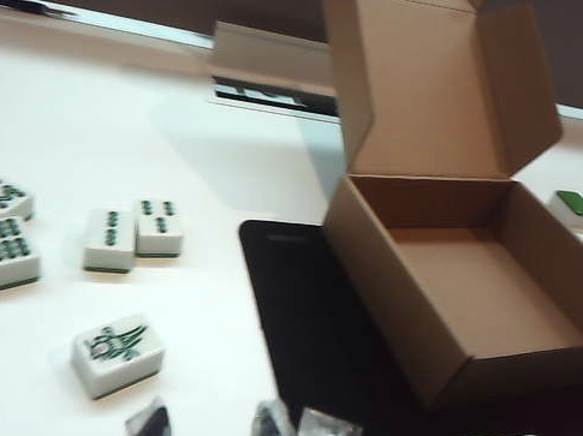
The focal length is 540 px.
In camera coordinates, the loose tile near (115, 353) has a depth of 30.4 cm.
The range from the camera to point (522, 430) is 37.9 cm.
A straight line from point (345, 197) to the loose tile near (115, 353) would be 22.3 cm long.
